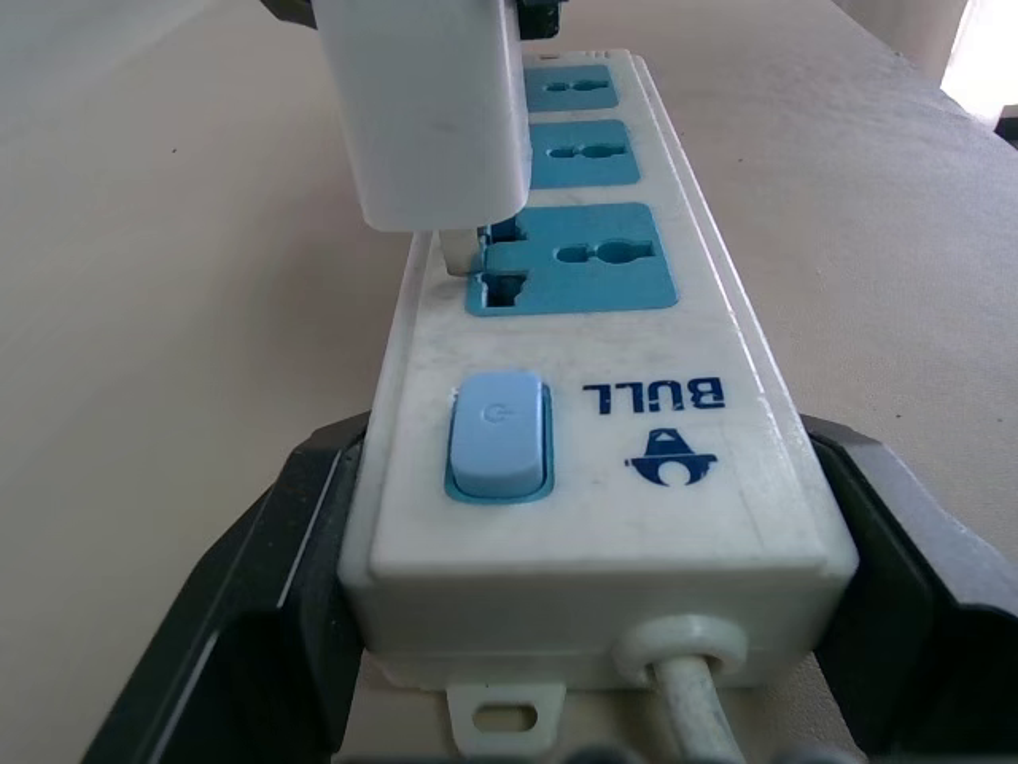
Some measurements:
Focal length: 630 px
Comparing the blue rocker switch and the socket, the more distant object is the socket.
